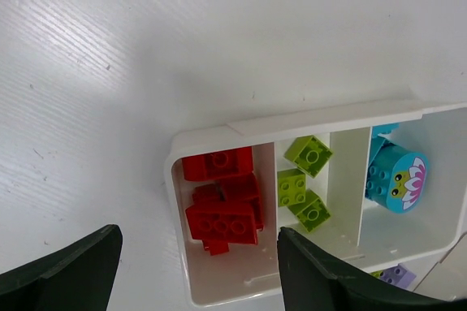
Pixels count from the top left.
If the lilac brick near x=397, y=276 were nudged slightly rightward in the image, would it get farther sideways from the small curved lime green brick near x=307, y=152? Yes
If the robot finishes with the lilac brick near x=397, y=276 and moves on to the small curved lime green brick near x=307, y=152, is its sideways motion in the image to the left or right? Left
With a dark bar growing down from the image's top, would the lilac brick near x=397, y=276 stay uncovered longer than the small curved lime green brick near x=307, y=152? Yes
